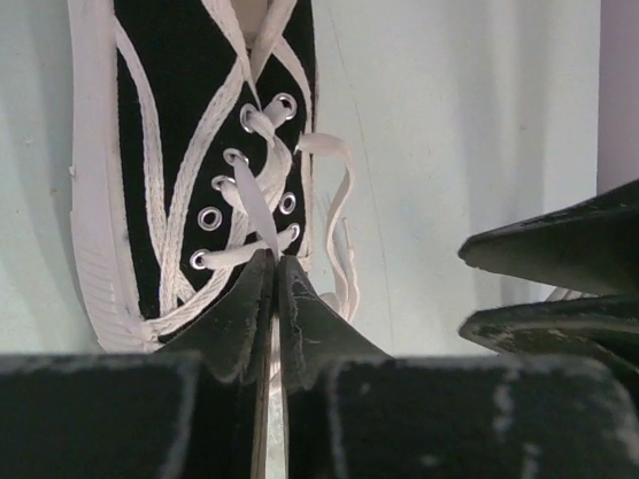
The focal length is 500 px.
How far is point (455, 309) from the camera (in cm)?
41.1
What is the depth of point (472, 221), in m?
0.41
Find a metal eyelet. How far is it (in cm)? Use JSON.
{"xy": [209, 215], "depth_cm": 17.2}
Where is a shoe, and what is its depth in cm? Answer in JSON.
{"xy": [195, 140], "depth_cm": 15.3}
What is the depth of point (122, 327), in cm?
17.9
